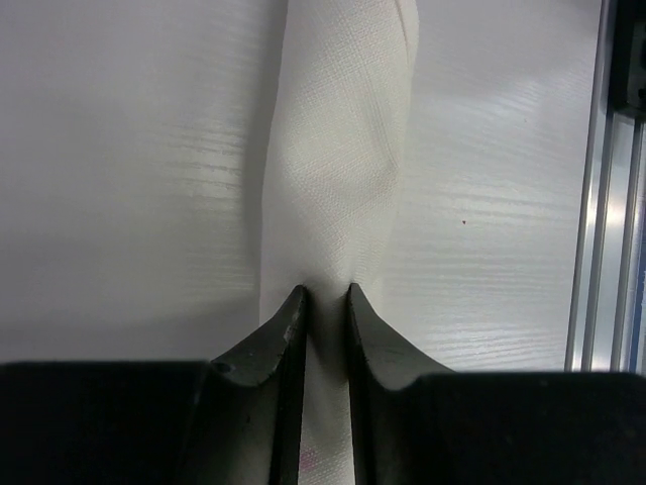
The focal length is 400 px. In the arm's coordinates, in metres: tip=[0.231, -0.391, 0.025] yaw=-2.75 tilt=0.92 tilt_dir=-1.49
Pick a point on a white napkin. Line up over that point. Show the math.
White napkin: pixel (335, 156)
Spot straight below the gripper: (324, 293)
Offset right in the image ≈ 0.000 m
Offset up in the image ≈ 0.050 m
Image right, in the arm's axes = (cos(yaw), sin(yaw)) = (cos(-2.75), sin(-2.75)) = (-0.924, -0.382)
Image up, in the arm's axes = (-sin(yaw), cos(yaw)) = (0.382, -0.924)
Move = offset right × image right + offset up × image up = 0.000 × (-0.924, -0.382) + 0.050 × (0.382, -0.924) = (0.019, -0.046) m
Goal = tip + move = (0.231, -0.391) + (0.019, -0.046) = (0.250, -0.437) m
Length of the move = √(0.019² + (-0.046)²) = 0.050 m
Lined up to begin with (within 0.02 m)? 0.050 ≥ 0.02, so no
